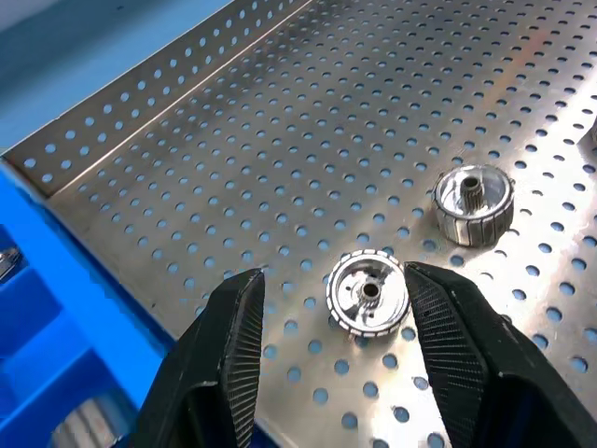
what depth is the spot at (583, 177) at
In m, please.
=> 0.217 m
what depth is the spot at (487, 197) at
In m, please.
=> 0.190 m
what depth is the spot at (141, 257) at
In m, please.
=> 0.230 m
